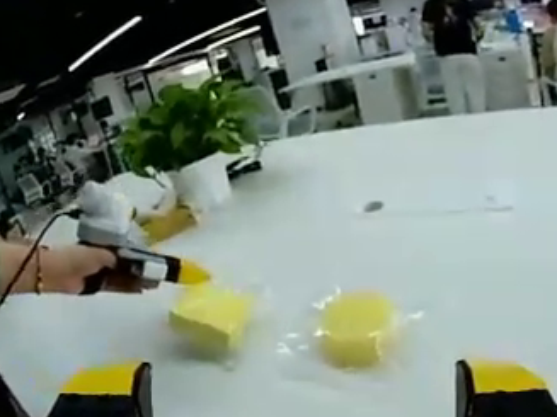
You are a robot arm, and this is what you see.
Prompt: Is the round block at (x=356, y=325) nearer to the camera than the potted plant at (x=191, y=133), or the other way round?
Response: round block

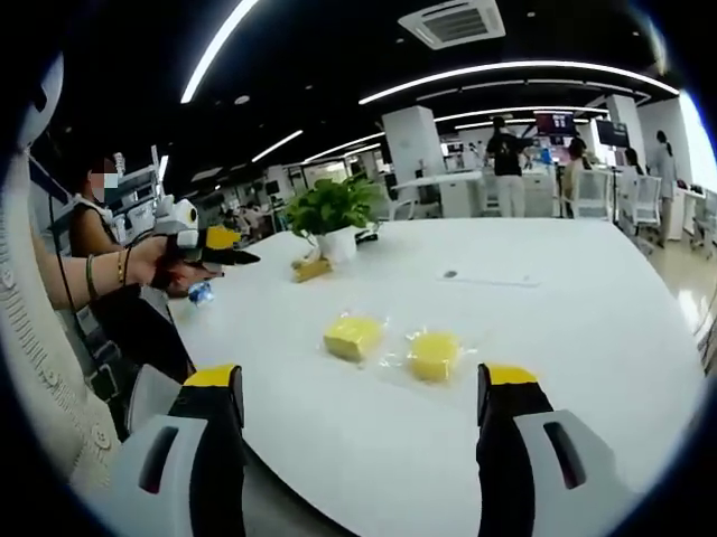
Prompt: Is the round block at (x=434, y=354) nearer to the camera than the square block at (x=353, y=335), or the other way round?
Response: round block

